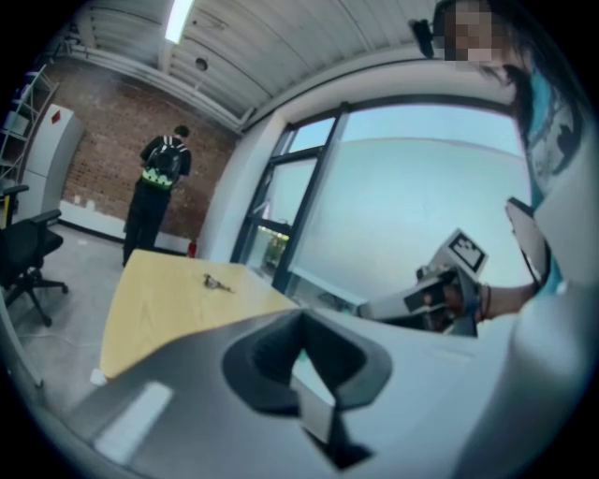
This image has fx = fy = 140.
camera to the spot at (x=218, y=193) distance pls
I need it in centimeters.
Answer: 213.5 cm
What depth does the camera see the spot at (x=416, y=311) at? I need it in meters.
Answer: 0.121 m
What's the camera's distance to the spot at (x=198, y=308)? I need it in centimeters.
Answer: 33.1 cm
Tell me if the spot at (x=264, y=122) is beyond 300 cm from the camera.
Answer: no
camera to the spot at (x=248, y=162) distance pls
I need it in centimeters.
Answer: 160.4 cm
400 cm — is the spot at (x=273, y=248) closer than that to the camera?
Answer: yes
